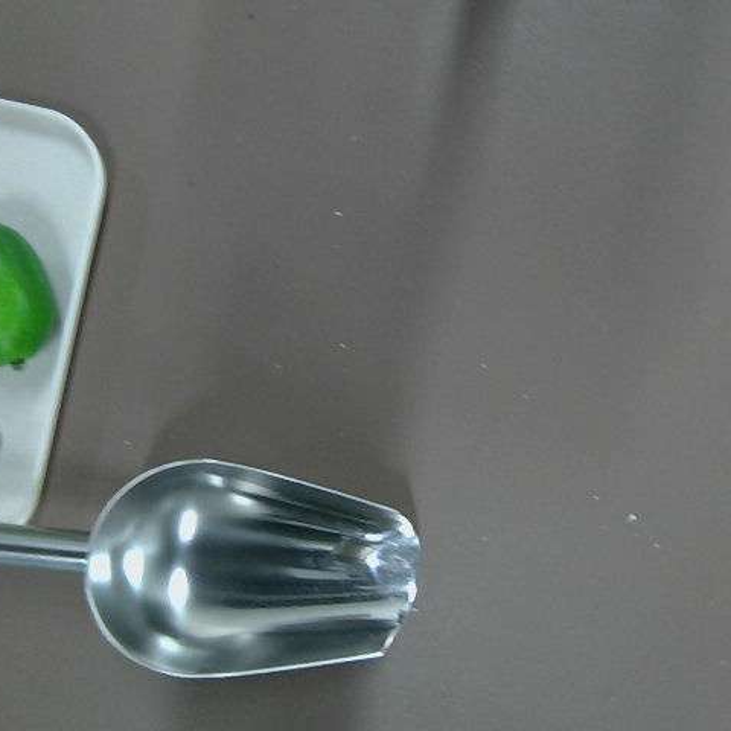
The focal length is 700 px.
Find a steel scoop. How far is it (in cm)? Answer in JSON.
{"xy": [227, 570], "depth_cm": 32.2}
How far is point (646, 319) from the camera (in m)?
0.34
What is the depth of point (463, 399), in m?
0.34
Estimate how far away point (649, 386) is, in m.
0.34
